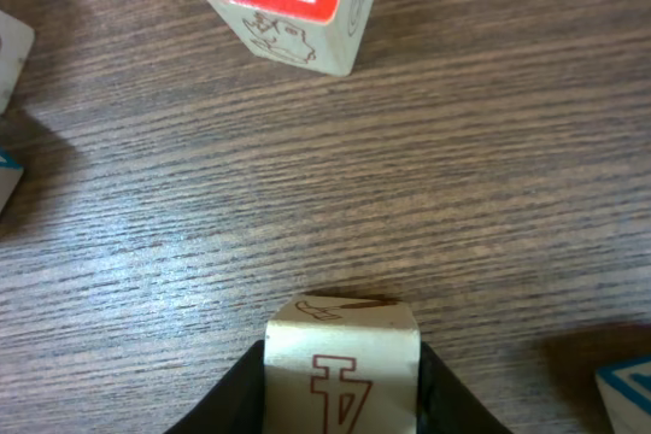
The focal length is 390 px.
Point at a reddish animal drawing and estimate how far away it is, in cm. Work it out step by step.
Position in the image: (281, 37)
Endpoints: (243, 20), (315, 55)
Apparent size = sqrt((315 - 243)**2 + (55 - 20)**2) = 80 px
Physical size ~ 1.9 cm
Depth = focal length * physical size / apparent size = 390 * 1.9 / 80 = 9.3 cm
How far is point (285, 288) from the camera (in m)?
0.111
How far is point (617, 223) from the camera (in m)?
0.100
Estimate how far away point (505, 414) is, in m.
0.103
